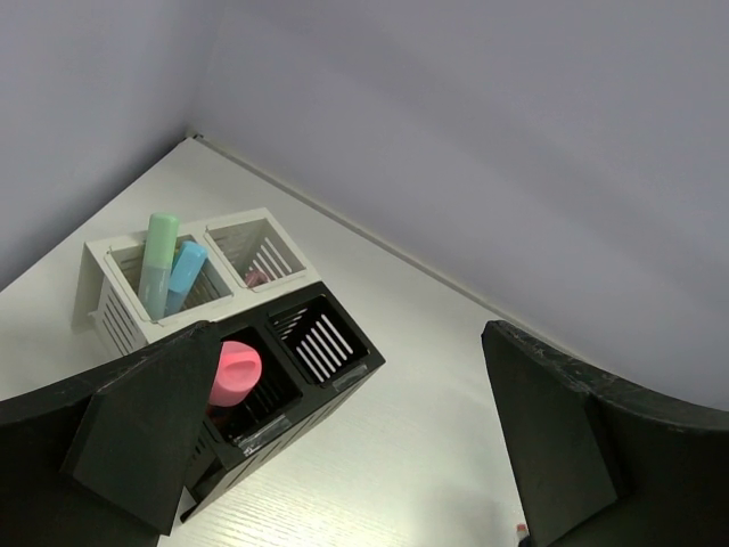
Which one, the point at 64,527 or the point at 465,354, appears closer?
the point at 64,527

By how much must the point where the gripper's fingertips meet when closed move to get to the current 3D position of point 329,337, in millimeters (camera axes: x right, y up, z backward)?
(-34, -44, -314)

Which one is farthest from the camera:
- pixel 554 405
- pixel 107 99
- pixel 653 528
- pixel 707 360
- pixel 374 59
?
pixel 707 360

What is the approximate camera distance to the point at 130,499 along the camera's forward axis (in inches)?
3.77

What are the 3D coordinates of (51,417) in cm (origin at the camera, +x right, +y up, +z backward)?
(-5.2, -2.3, -7.2)

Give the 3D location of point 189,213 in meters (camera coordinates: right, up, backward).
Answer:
(-0.243, 0.090, -0.606)

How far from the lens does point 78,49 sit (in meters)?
0.38

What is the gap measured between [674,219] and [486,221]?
0.30 metres

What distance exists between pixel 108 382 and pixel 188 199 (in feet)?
1.91

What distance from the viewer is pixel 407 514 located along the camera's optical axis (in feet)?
1.59

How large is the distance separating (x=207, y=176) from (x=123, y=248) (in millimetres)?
338

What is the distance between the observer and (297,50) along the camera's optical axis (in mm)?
654

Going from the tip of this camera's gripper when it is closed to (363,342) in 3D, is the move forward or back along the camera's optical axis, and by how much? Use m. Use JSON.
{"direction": "forward", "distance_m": 0.289}

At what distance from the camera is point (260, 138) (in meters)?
0.75

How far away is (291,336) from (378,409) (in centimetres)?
15.4

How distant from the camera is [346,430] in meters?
0.52

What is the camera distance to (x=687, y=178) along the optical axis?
67.4 cm

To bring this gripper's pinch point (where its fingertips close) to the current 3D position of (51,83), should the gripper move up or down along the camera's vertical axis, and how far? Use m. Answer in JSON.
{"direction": "up", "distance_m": 0.181}

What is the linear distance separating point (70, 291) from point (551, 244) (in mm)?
716

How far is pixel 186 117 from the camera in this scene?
0.72 meters

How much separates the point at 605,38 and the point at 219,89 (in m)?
0.57

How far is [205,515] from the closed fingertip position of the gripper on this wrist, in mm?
335

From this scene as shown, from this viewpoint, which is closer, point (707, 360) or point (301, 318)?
point (301, 318)

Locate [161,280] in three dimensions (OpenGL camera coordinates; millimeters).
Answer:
(-174, -1, -374)

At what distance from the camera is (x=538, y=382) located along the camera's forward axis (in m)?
0.10

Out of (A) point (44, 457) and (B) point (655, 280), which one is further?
(B) point (655, 280)

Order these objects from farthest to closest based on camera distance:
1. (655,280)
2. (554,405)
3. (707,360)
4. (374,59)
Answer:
(707,360)
(655,280)
(374,59)
(554,405)
